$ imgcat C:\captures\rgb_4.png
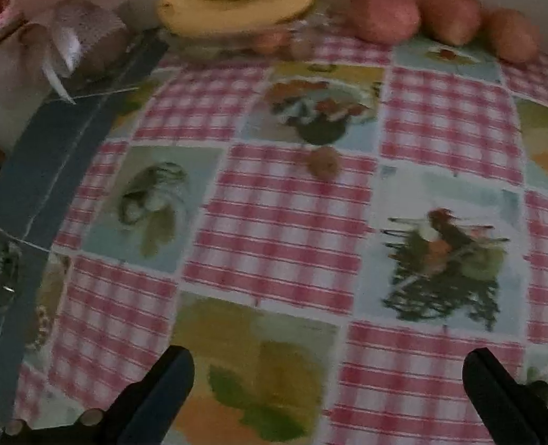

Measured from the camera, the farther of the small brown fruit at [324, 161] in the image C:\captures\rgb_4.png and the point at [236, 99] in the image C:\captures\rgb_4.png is the point at [236, 99] in the image C:\captures\rgb_4.png.
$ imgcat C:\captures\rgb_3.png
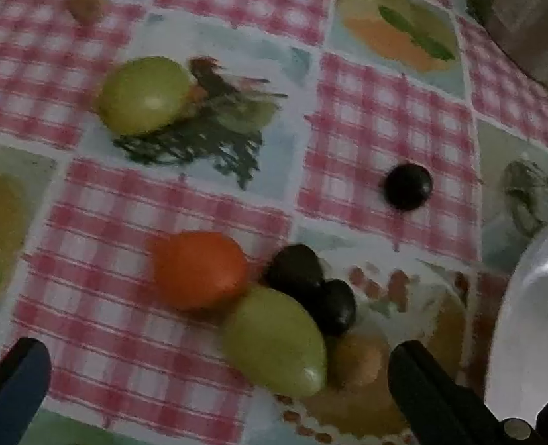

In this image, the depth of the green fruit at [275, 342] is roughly 158 millimetres.
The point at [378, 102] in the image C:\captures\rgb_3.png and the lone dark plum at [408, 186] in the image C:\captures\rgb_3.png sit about 71 millimetres from each other.
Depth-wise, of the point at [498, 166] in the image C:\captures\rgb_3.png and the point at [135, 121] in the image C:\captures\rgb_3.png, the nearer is the point at [135, 121] in the image C:\captures\rgb_3.png.
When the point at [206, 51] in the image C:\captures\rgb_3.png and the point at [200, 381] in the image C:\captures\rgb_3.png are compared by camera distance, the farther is the point at [206, 51] in the image C:\captures\rgb_3.png.
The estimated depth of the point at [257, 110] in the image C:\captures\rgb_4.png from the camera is 286 millimetres.
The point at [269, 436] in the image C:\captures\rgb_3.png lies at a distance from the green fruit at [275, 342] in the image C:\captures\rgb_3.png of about 57 millimetres.
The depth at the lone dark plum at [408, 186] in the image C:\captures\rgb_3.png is 215 millimetres.
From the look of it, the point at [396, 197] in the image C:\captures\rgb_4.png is 222 millimetres from the camera.
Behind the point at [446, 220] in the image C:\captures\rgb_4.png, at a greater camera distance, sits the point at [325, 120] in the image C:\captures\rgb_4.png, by 58 millimetres.
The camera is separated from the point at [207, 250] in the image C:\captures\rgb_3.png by 164 millimetres.
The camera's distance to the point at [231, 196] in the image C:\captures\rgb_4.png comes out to 252 millimetres.
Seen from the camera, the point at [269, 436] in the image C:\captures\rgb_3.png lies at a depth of 175 millimetres.
